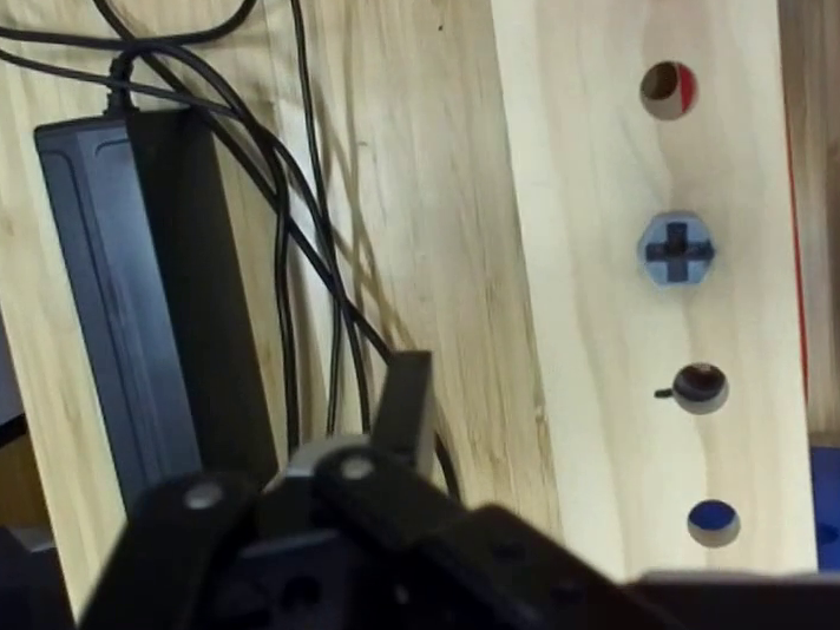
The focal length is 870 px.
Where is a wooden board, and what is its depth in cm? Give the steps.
Pixel: (598, 18)
Edges: (520, 217), (789, 198)
Span in the image = sqrt((789 - 520)^2 + (217 - 198)^2) = 270 px
True span ≈ 6.8 cm
Depth = focal length * true span / span in the image = 870 * 6.8 / 270 = 21.9 cm
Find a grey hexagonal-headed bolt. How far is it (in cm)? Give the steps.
Pixel: (677, 251)
Edges: (637, 248), (714, 248)
Span in the image = 714 - 637 = 77 px
True span ≈ 1.9 cm
Depth = focal length * true span / span in the image = 870 * 1.9 / 77 = 21.5 cm
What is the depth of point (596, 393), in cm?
23.8
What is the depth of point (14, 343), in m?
0.405
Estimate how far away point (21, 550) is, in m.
1.472
